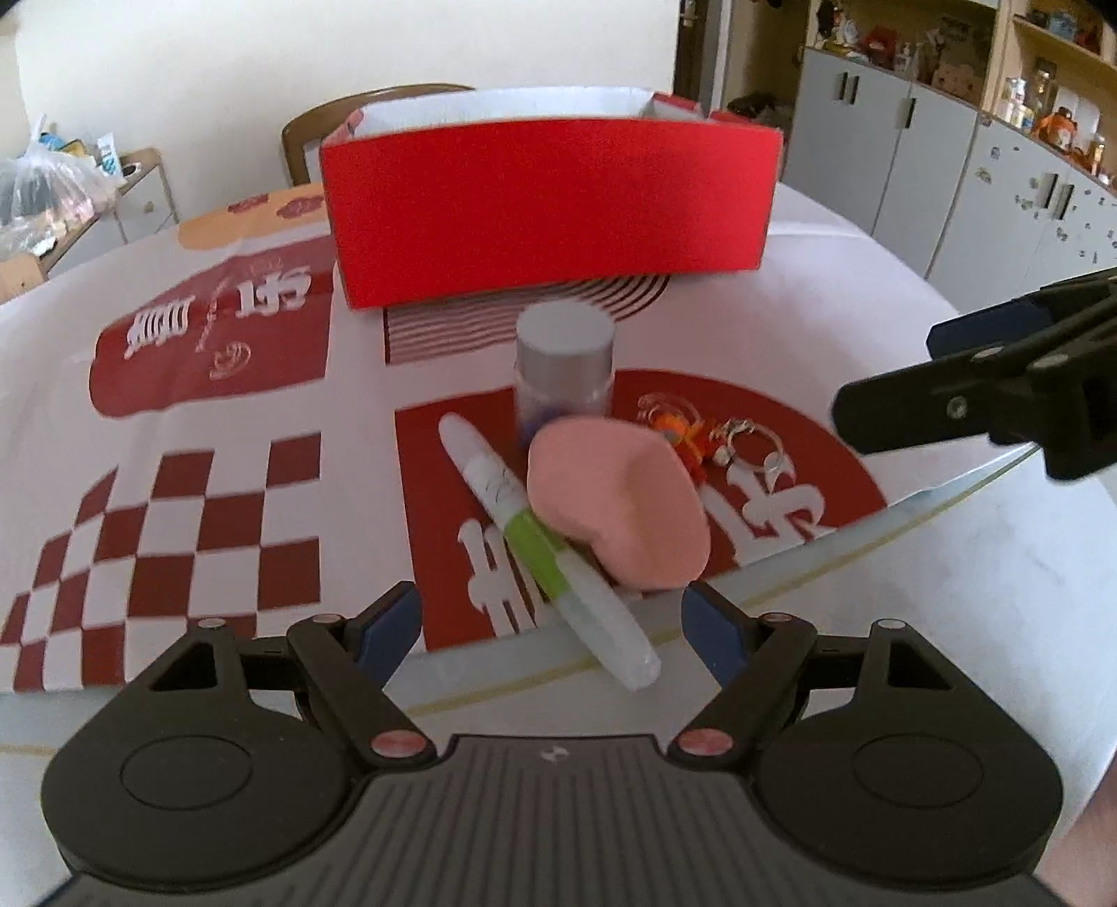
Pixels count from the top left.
Question: What gripper opening do I need for the grey lid in metres? Digits only.
Answer: 0.035

Question: quick check: the red open box or the wooden chair closer to cam?
Answer: red open box

Question: Depth to the grey lid, please. (in metres) Digits only.
Answer: 0.186

